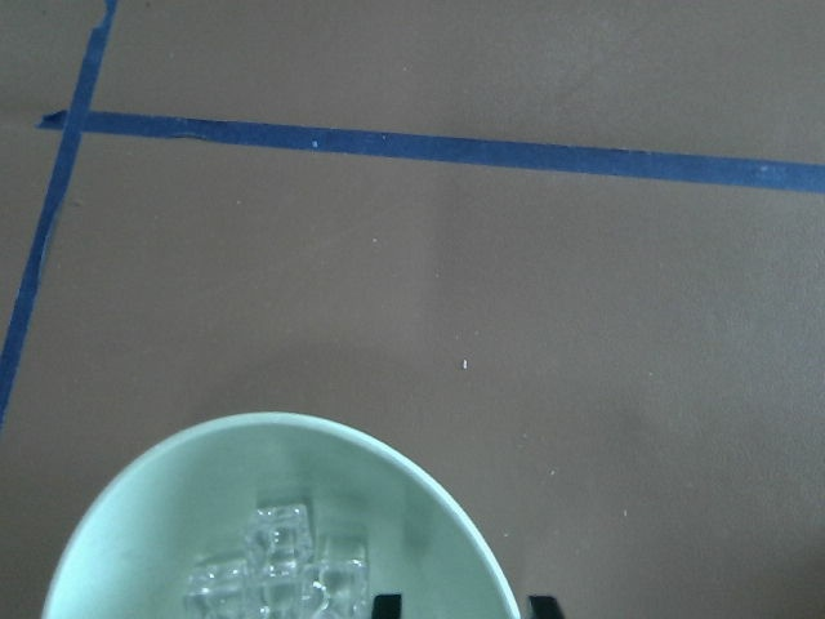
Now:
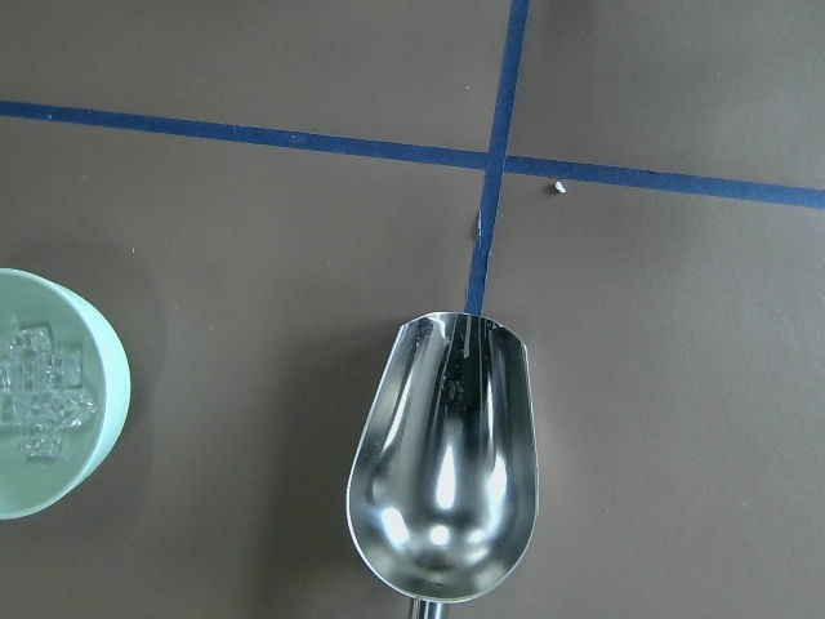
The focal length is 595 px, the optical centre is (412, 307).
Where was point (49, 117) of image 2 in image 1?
[314, 146]
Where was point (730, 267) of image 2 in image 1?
out of view
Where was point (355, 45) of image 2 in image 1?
out of view
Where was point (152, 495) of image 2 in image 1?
out of view
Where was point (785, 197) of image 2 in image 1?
out of view
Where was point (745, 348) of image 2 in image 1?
out of view
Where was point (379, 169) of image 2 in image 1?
out of view
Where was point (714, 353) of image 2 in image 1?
out of view
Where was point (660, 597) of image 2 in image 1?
out of view
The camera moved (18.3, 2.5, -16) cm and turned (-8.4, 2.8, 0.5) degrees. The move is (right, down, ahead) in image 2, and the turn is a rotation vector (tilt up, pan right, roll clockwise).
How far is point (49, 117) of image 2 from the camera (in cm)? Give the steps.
Same point in image 1: (314, 146)
Lens distortion: small
Corrected for the turn = (314, 146) rotated by (8.4, -2.8, -0.5) degrees = (276, 47)
Disparity in x = 276 − 49 = 227 px
Pixels from centre = 276 − 412 = -136 px
Depth = (focal length × move right − pixels from centre × move ahead) / disparity = (595 × 18.3 − (-136) × (-16)) / 227 = (10888.5 − 2176) / 227 = 8712.5 / 227 = 38.4 cm
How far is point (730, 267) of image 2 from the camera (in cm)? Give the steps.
Same point in image 1: out of view, so can't triangulate
Depth ≈ 32.9 cm
